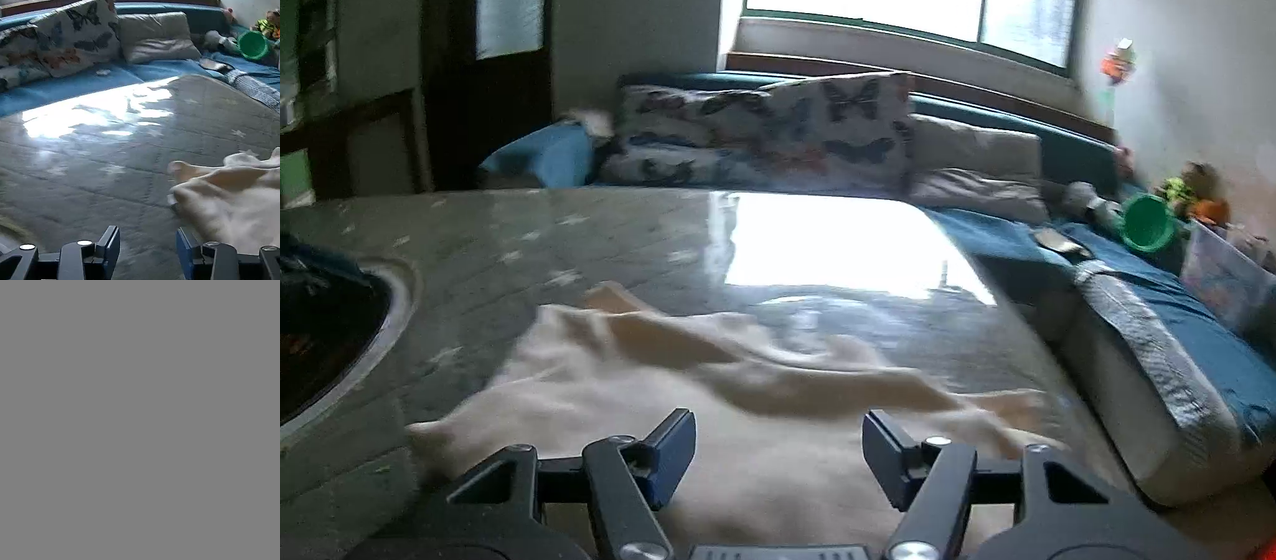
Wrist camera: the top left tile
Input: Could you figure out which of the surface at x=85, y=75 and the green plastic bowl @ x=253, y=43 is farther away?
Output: The green plastic bowl @ x=253, y=43
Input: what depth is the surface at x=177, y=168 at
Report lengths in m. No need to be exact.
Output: 0.3 m
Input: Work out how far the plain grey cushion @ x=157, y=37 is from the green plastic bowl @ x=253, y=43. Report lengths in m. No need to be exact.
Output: 0.8 m
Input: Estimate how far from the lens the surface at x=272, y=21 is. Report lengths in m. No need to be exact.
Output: 1.9 m
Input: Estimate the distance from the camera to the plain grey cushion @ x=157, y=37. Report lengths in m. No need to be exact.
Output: 1.9 m
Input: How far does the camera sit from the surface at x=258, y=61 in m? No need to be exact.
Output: 1.9 m
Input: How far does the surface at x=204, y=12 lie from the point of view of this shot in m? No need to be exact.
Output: 2.1 m
